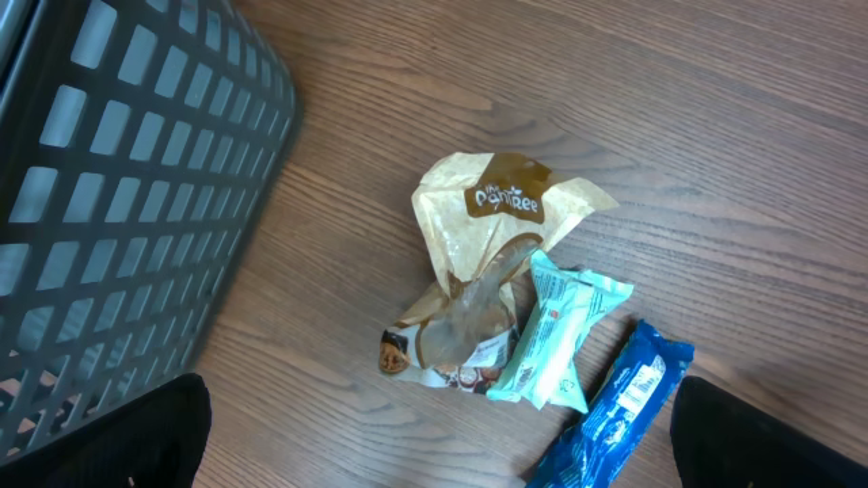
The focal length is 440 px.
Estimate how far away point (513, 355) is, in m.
0.344
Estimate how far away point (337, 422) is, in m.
0.415
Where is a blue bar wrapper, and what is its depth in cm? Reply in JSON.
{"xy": [583, 462], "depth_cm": 33.8}
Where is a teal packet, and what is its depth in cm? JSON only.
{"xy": [579, 296], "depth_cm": 33.3}
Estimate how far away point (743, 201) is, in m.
0.353
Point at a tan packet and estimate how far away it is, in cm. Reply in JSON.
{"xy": [498, 208], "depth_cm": 31.2}
